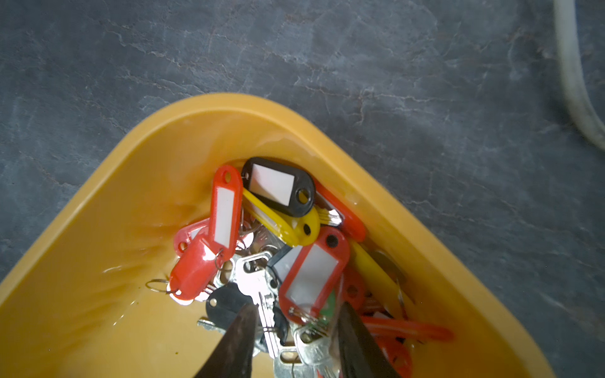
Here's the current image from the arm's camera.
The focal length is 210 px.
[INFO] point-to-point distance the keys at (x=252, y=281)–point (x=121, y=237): 2.7 inches.
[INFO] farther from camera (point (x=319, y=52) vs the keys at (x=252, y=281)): Point (x=319, y=52).
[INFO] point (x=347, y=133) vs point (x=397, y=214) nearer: Point (x=397, y=214).
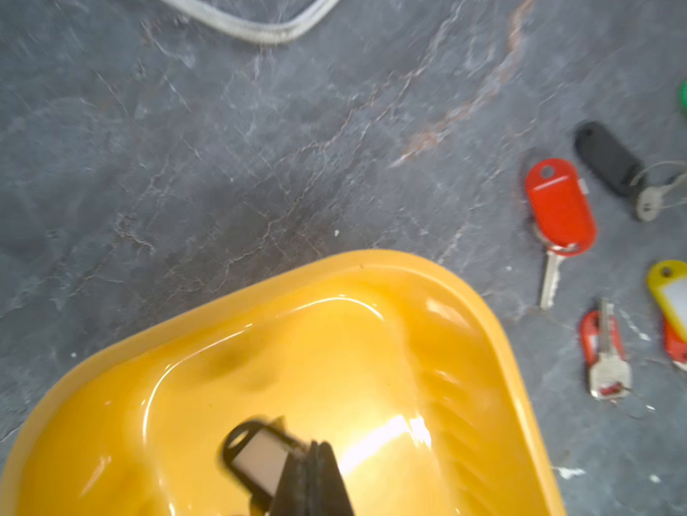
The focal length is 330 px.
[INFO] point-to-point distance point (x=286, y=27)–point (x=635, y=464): 11.7 inches.
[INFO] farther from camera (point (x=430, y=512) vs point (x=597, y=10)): Point (x=597, y=10).
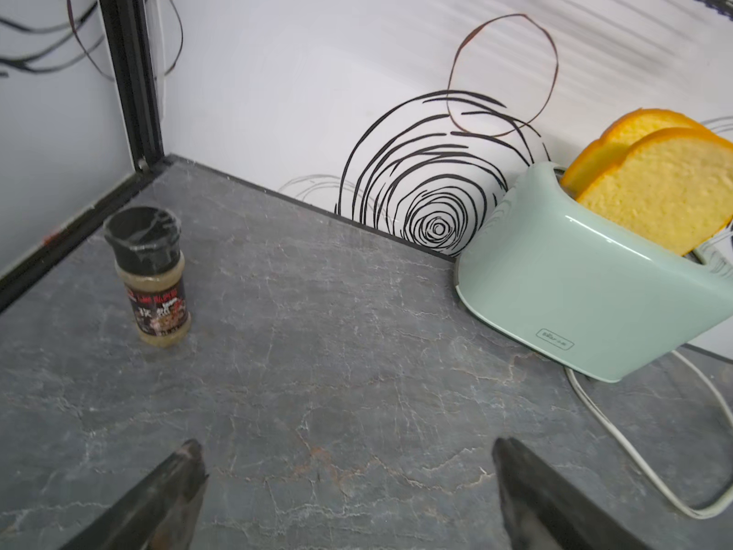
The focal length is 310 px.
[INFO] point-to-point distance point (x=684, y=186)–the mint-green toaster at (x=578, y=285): 3.9 inches.
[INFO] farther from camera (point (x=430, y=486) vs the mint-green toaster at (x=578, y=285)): The mint-green toaster at (x=578, y=285).
